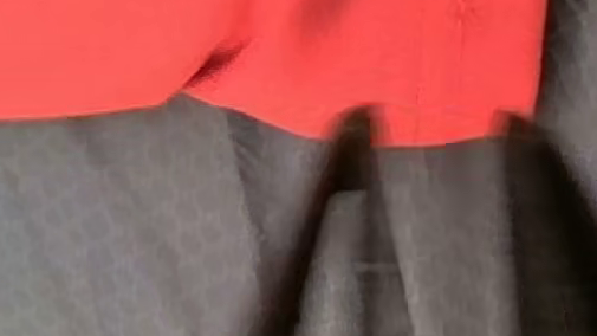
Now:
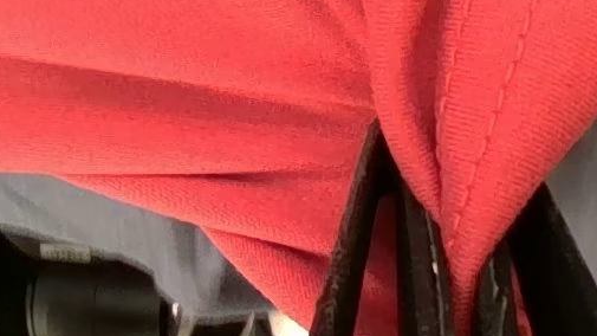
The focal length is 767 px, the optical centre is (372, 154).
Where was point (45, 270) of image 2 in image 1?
out of view
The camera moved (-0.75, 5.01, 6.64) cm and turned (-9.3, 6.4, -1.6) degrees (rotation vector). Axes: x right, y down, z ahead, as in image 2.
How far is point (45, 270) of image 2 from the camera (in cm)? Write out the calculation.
Match in image 1: out of view, so can't triangulate
Depth by eye ~ 59.1 cm
